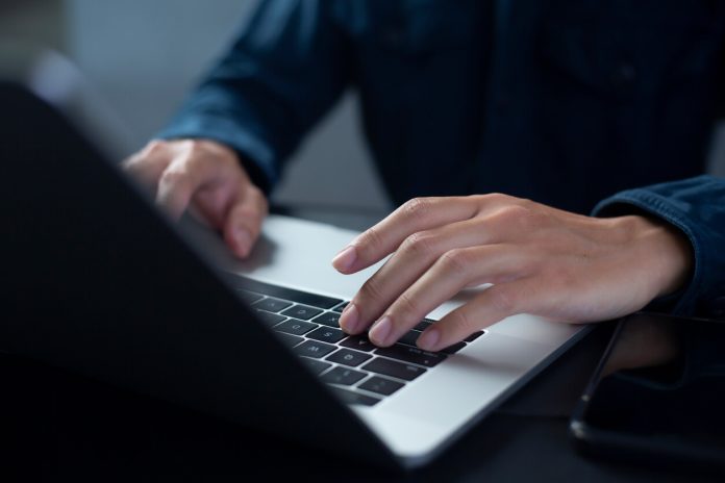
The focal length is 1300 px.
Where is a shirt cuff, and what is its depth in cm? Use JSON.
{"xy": [673, 219], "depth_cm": 70.9}
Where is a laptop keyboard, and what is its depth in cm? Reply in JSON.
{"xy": [338, 347], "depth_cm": 62.1}
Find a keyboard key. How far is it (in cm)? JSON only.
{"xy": [282, 291], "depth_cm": 71.1}
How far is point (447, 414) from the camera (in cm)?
55.7
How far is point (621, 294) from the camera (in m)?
0.663
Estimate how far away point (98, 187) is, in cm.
47.1
